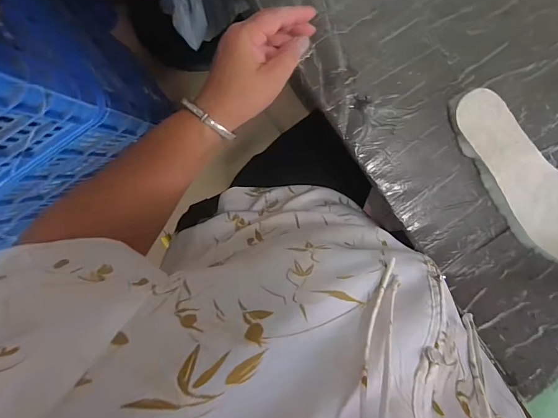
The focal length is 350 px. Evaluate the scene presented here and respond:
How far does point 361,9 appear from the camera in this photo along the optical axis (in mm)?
420

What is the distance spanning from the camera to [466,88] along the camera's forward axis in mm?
421

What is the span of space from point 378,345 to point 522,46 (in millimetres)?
432

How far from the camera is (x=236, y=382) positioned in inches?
6.88

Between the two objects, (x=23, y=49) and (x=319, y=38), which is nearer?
(x=319, y=38)

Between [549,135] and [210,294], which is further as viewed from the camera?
[549,135]

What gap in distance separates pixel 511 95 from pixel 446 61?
0.105 meters

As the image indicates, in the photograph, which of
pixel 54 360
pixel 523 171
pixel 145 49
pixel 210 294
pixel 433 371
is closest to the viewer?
pixel 54 360

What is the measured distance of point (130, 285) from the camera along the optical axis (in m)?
0.228

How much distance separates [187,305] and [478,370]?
22.2 centimetres

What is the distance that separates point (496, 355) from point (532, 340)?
0.168 ft

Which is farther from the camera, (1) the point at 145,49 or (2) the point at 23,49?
(1) the point at 145,49

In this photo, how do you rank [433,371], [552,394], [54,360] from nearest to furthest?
[54,360], [433,371], [552,394]

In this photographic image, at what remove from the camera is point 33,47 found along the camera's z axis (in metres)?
0.548

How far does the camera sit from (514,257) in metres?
0.435

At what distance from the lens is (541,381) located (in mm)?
437

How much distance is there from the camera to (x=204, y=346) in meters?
0.185

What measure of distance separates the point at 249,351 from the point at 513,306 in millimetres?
415

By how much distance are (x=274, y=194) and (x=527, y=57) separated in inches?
14.86

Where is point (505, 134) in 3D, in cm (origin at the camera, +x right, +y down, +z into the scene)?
(28.9, -9.5, 41.0)

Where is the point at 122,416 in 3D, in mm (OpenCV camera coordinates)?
(-59, 80, 157)

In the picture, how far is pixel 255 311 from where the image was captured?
0.208 meters

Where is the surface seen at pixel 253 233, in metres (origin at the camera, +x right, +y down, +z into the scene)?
(-0.024, 0.023, 0.380)
